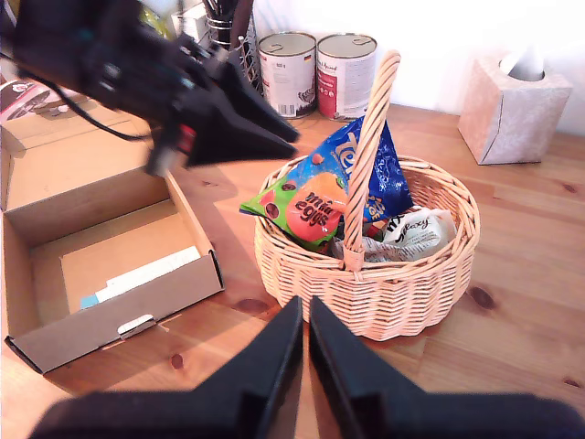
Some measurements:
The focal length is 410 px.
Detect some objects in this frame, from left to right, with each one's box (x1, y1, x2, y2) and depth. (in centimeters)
brown cardboard box: [1, 102, 223, 373]; 54.3 cm
mini eggs candy bag: [240, 117, 413, 252]; 36.9 cm
wicker basket: [255, 52, 480, 341]; 34.7 cm
tin can: [259, 32, 316, 118]; 68.1 cm
blue candy bag: [289, 116, 413, 222]; 40.9 cm
tin can: [317, 34, 377, 121]; 66.4 cm
white paper packet: [332, 208, 456, 262]; 37.8 cm
tissue box: [458, 56, 572, 165]; 57.6 cm

